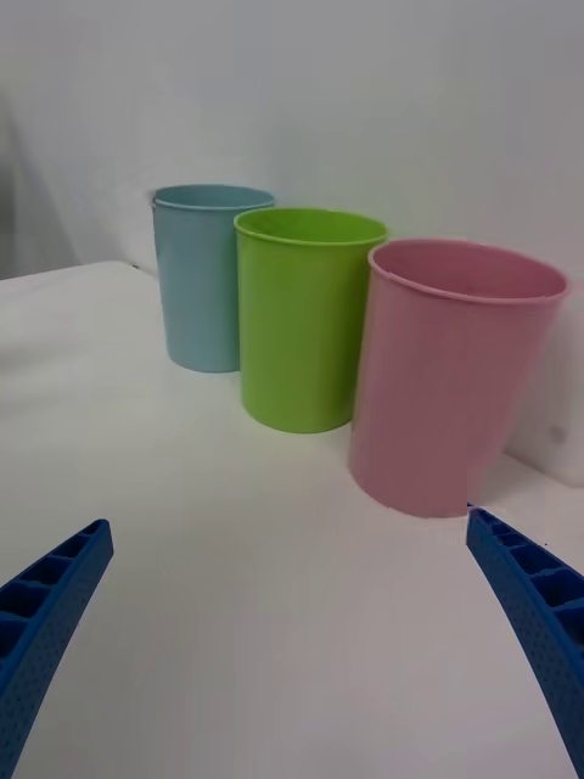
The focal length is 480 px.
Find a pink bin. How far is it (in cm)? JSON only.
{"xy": [447, 356], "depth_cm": 36.8}
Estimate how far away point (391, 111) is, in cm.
50.6
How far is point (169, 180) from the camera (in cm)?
84.0
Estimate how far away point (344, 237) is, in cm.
56.8
